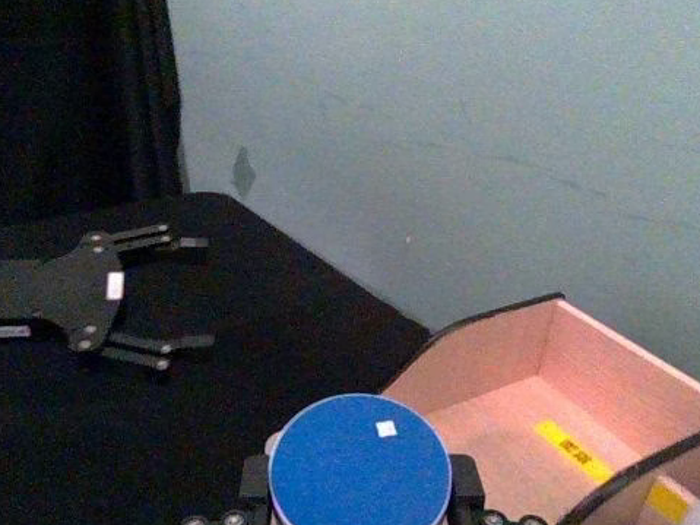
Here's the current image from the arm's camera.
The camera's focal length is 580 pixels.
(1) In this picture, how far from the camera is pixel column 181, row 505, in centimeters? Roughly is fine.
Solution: ~36 centimeters
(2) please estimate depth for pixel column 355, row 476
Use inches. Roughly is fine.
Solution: ~6 inches
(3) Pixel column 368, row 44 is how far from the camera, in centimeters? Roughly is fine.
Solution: ~52 centimeters
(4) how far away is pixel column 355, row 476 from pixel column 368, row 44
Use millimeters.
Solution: ~455 millimeters
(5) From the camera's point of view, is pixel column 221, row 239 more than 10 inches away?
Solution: yes
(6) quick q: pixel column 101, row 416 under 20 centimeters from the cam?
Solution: no
